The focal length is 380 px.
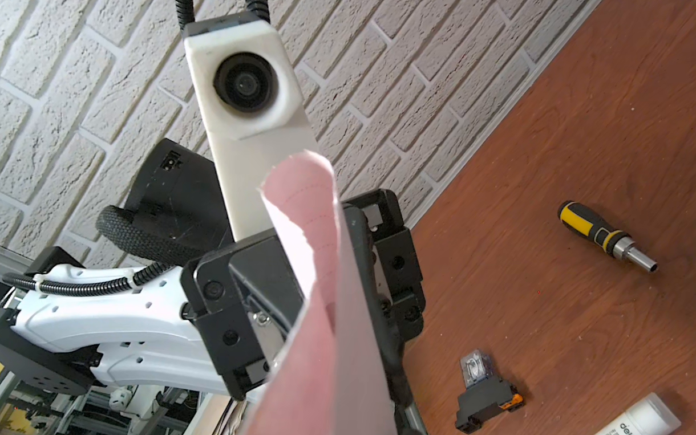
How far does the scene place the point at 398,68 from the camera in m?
0.640

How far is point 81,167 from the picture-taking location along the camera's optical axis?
2.018 feet

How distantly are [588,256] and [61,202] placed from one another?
726 mm

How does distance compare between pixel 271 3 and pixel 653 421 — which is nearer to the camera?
pixel 653 421

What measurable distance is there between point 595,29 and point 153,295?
2.174 ft

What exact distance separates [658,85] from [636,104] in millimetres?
28

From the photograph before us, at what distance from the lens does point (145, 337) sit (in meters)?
0.344

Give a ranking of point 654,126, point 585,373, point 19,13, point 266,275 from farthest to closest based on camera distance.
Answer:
1. point 19,13
2. point 654,126
3. point 585,373
4. point 266,275

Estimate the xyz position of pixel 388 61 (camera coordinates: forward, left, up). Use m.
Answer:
(0.633, -0.068, 0.236)

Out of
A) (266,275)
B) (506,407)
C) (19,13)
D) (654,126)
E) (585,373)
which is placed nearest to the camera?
(266,275)

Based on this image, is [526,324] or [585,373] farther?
[526,324]

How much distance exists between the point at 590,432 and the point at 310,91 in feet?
1.805

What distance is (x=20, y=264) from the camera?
0.647 m

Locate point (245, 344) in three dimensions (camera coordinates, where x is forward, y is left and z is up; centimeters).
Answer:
(17.2, 4.4, -5.2)

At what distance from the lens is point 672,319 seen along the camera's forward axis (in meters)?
0.291

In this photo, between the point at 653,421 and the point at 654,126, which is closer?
the point at 653,421

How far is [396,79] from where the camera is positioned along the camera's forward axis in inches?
25.43

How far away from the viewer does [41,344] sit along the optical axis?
1.188 feet

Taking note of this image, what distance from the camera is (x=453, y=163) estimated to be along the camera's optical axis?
28.66 inches

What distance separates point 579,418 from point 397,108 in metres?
0.506

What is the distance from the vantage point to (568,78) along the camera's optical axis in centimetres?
54.8

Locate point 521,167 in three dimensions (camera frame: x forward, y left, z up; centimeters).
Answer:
(53.2, -25.1, 6.7)

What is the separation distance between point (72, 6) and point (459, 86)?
0.559 meters
